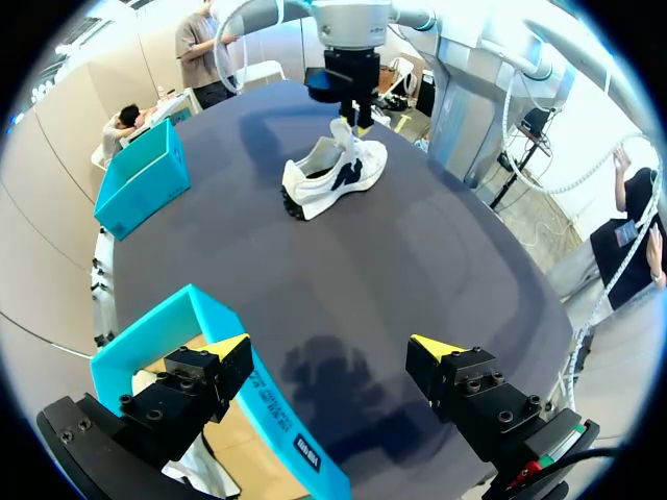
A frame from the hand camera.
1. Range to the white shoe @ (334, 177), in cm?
40.8cm
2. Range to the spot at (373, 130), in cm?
62.4cm
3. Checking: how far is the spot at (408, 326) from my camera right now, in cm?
34.9cm
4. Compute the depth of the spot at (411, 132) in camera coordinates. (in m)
1.969m
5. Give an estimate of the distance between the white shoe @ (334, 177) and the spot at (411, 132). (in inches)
83.1in
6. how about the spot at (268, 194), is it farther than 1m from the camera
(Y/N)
N
